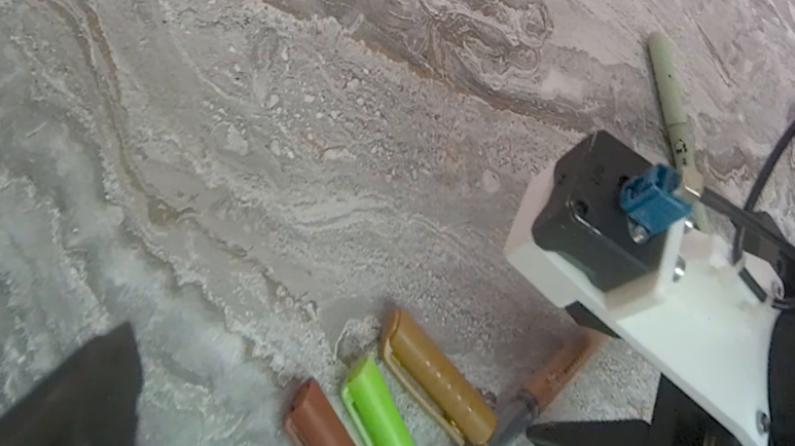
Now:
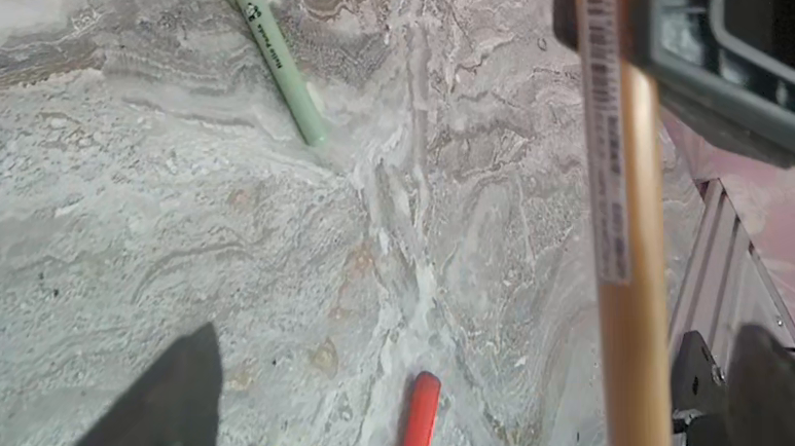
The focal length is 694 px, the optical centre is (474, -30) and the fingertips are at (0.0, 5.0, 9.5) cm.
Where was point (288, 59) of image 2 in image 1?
[699, 192]
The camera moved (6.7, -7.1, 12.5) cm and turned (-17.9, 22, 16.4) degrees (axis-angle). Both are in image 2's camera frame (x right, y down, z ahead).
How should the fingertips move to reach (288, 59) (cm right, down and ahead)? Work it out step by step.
Match in image 1: (699, 192)
Lens distortion: small
With the camera's turn undone = (699, 192) rotated by (17.9, -22, -16.4) degrees = (442, -66)
Disparity in x = 442 - 288 = 154 px
Pixels from centre = 442 - 474 = -32 px
Depth = (focal length × move right - pixels from centre × move ahead) / disparity = (694 × 6.7 - (-32) × 12.5) / 154 = (4649.8 - (-400)) / 154 = 5049.8 / 154 = 32.8 cm
Right of the camera ≈ -8.8 cm
Down from the camera ≈ 3.9 cm
Offset = (right, down, depth) - fingertips = (-8.8, 3.9, 32.8) - (0.0, 5.0, 9.5) = (-8.8, -1.1, 23.3) cm
If I closed now, would that point be between the fingertips? no
